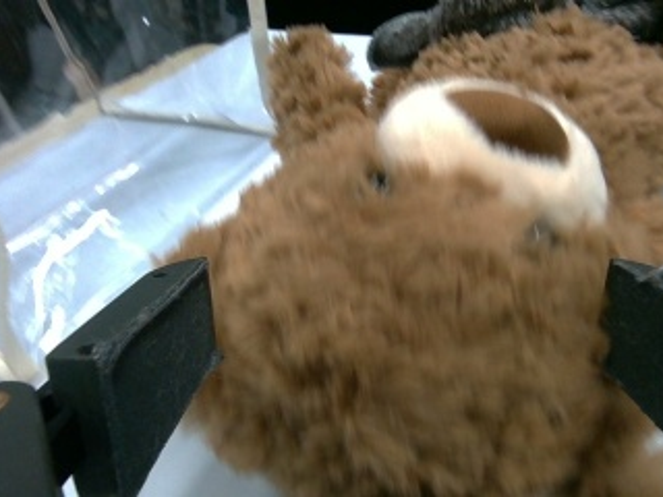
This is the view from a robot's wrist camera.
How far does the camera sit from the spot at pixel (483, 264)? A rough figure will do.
0.09 metres.
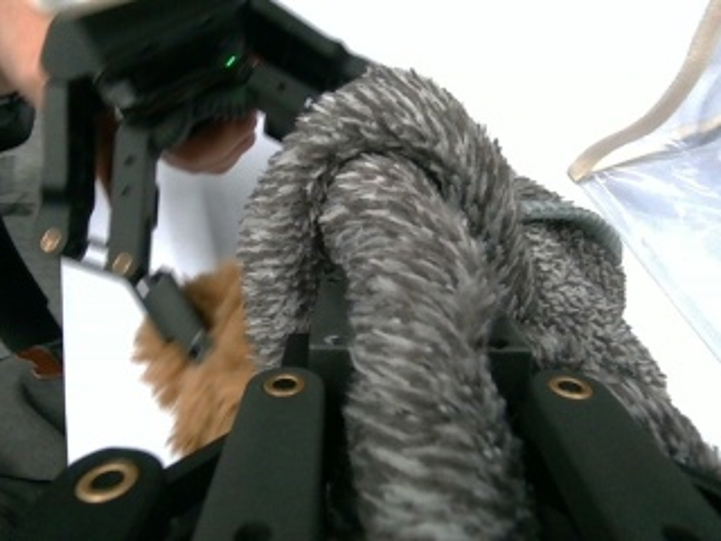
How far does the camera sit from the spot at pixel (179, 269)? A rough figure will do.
0.27 metres.
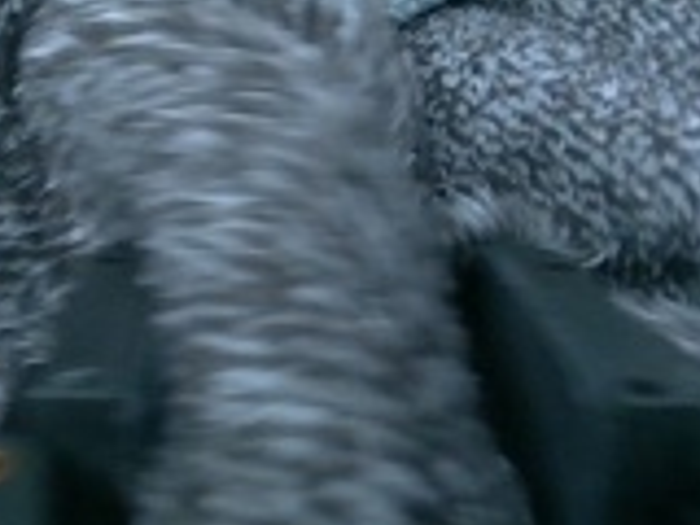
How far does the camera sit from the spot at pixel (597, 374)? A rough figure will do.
0.07 metres.
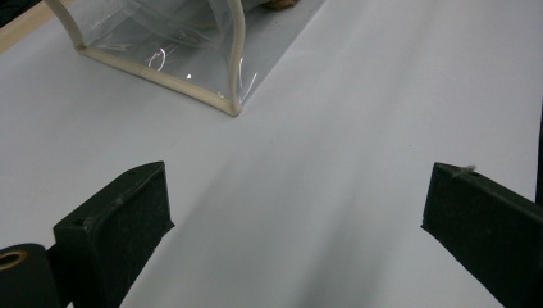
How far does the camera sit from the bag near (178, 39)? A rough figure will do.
0.30 metres.
